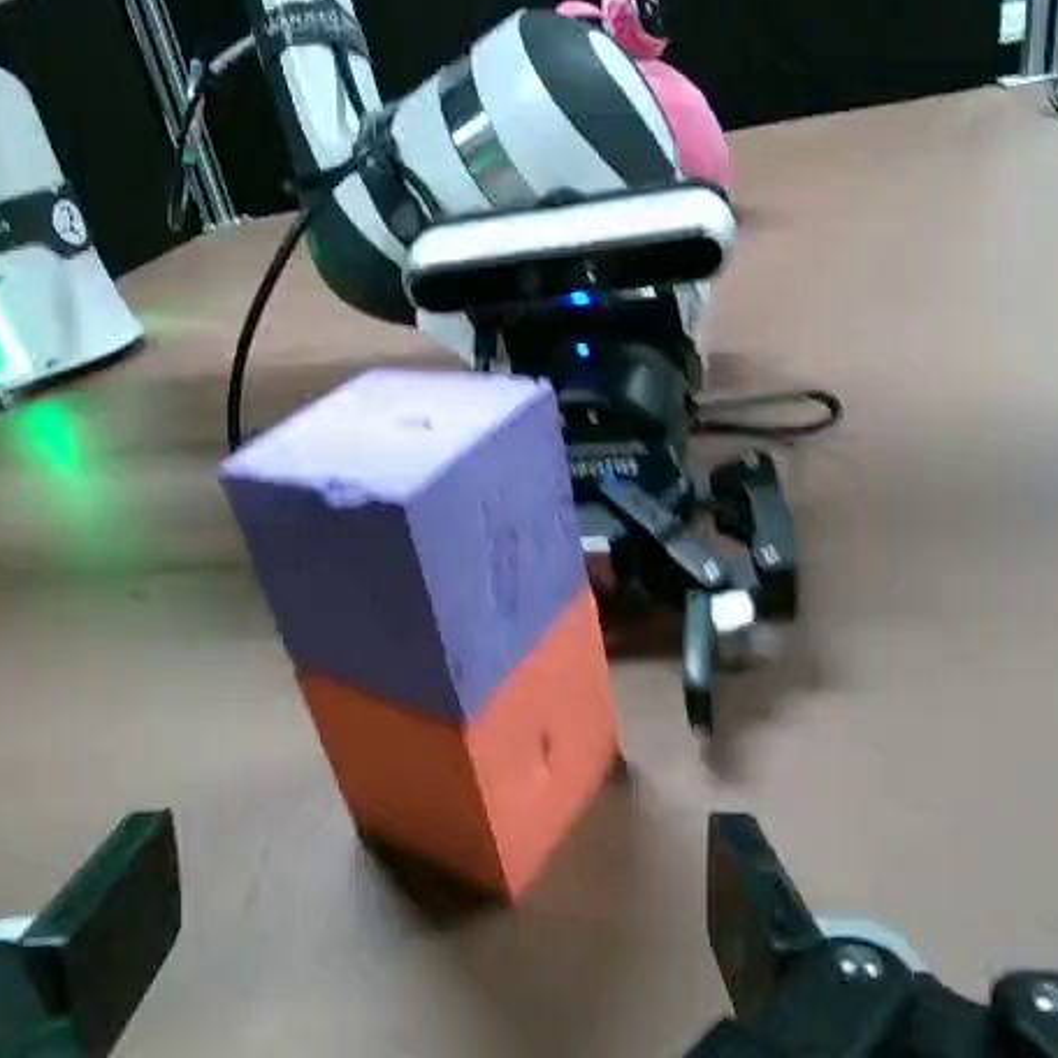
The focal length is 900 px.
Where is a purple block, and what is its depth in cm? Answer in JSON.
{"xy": [407, 511], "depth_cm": 17.9}
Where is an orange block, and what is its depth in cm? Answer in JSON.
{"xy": [479, 796], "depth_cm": 21.6}
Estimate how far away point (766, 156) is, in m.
1.031
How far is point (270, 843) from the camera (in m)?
0.269
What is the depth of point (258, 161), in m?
1.357
